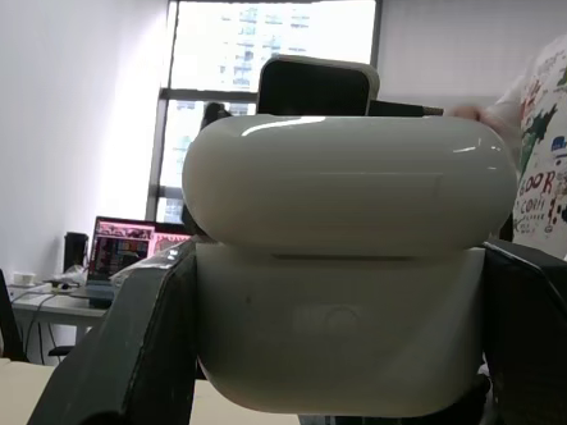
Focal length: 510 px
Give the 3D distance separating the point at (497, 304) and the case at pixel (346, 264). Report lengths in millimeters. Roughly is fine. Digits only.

27

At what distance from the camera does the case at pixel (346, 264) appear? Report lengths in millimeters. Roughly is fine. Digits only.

88

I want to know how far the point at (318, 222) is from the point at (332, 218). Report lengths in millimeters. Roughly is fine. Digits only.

2

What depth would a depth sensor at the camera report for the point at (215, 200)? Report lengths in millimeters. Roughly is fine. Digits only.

81

